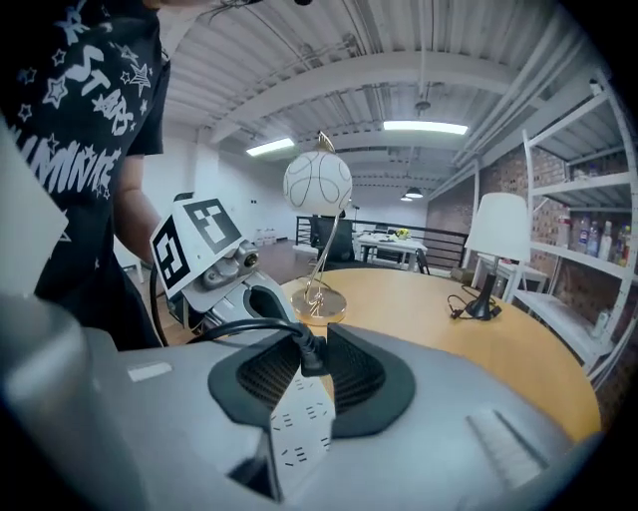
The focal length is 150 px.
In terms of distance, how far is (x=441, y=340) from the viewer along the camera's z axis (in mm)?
248

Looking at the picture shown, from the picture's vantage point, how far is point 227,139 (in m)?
2.86

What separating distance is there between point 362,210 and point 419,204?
6.866ft

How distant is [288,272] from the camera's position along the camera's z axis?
108.79 inches

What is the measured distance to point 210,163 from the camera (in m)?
2.64

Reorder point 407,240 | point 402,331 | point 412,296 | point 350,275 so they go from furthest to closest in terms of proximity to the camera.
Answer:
point 407,240
point 350,275
point 412,296
point 402,331

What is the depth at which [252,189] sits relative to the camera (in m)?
3.97

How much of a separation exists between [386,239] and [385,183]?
153.60 inches

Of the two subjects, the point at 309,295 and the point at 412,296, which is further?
the point at 412,296

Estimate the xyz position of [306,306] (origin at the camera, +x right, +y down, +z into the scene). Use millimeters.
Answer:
(-25, 133, 349)

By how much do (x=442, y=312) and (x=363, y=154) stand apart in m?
3.84

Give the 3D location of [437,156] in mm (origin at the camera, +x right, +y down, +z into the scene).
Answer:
(2766, -2195, 2557)

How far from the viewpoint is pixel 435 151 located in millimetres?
2487

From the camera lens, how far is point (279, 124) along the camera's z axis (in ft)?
8.10

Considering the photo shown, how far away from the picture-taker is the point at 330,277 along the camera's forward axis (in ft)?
1.96

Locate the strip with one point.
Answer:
(297, 429)

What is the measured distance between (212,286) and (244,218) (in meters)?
4.40

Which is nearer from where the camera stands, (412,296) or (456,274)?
(412,296)
